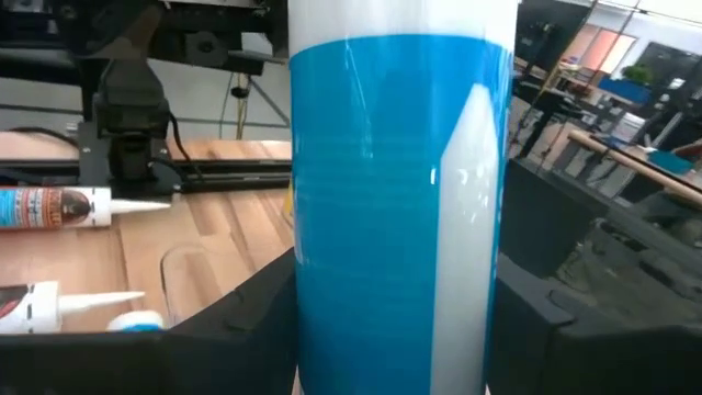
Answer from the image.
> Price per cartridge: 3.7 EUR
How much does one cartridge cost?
3.7 EUR
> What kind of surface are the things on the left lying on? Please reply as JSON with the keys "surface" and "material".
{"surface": "tabletop", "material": "wood or wood-look"}
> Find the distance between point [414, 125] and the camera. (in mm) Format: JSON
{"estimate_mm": 68}
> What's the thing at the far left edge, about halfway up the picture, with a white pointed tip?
A cartridge with a nozzle
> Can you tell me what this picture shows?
A shiny blue and white cylindrical object is held up close between dark gripper fingers, with nozzle-tipped cartridges lying on a wooden table and a cluttered workspace behind.
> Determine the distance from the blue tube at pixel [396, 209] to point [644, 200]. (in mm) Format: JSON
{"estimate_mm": 2984}
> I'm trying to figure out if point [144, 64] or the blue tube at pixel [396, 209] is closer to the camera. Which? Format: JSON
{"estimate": "blue tube at pixel [396, 209]"}
